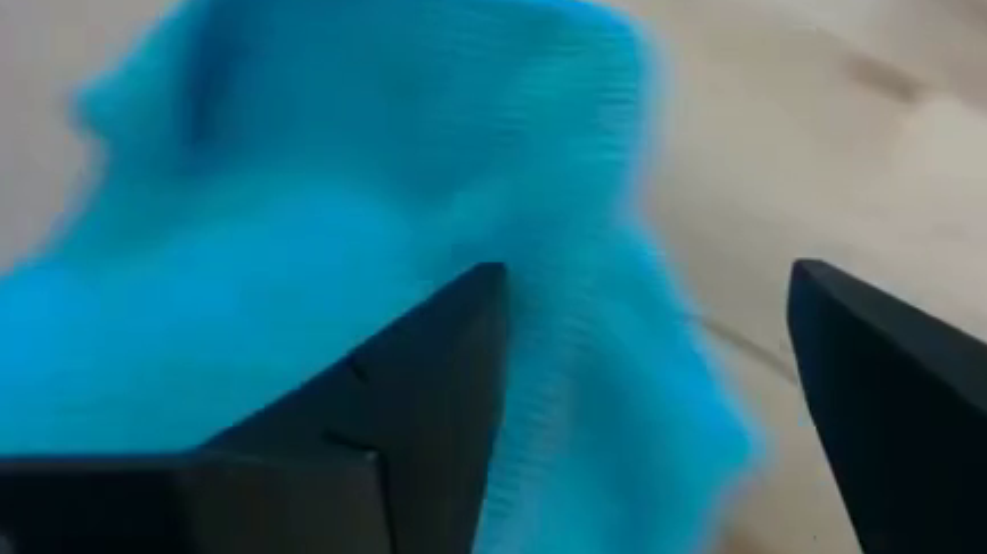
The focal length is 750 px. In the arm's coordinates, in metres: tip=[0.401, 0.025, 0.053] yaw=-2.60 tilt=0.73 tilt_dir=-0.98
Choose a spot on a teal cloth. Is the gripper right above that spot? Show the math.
Teal cloth: pixel (327, 158)
Spot straight below the gripper: (653, 354)
Gap right in the image ≈ -0.064 m
Gap up in the image ≈ 0.034 m
Image right, in the arm's axes = (cos(yaw), sin(yaw)) = (cos(-2.60), sin(-2.60)) = (-0.857, -0.516)
Image up, in the arm's axes = (-sin(yaw), cos(yaw)) = (0.516, -0.857)
Move = gap right × image right + gap up × image up = -0.064 × (-0.857, -0.516) + 0.034 × (0.516, -0.857) = (0.072, 0.004) m
Target = tip + move = (0.401, 0.025) + (0.072, 0.004) = (0.473, 0.029) m
Distance to move = √(0.072² + 0.004²) = 0.072 m
Lined up (within 0.02 m)? 0.072 ≥ 0.02, so no
